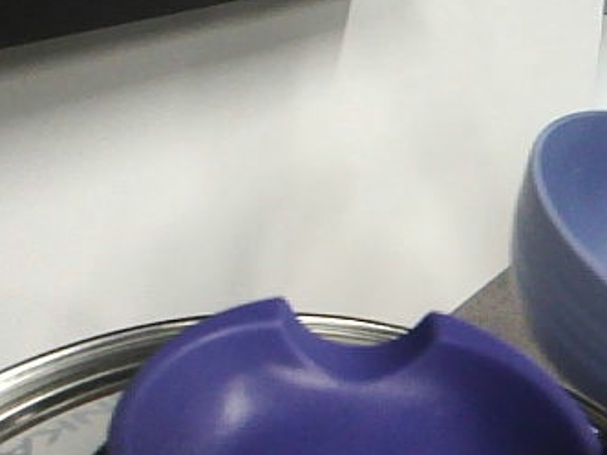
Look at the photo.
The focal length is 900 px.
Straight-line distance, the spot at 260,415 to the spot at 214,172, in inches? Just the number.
13.8

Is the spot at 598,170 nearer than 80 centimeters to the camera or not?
yes

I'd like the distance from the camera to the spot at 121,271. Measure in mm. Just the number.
429

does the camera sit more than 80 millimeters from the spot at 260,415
yes

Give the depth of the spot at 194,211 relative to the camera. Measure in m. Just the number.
0.457

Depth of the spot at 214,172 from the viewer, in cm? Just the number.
46.2

